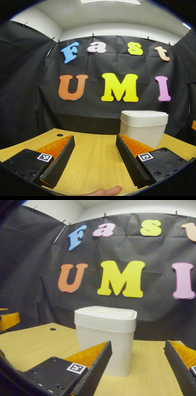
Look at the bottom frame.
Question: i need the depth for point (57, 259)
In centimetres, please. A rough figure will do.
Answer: approximately 109 centimetres

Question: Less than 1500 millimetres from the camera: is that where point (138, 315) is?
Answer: yes

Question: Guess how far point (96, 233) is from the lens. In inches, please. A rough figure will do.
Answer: approximately 37 inches

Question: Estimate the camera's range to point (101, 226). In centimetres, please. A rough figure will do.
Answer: approximately 93 centimetres

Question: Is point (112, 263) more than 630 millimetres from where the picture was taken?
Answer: yes

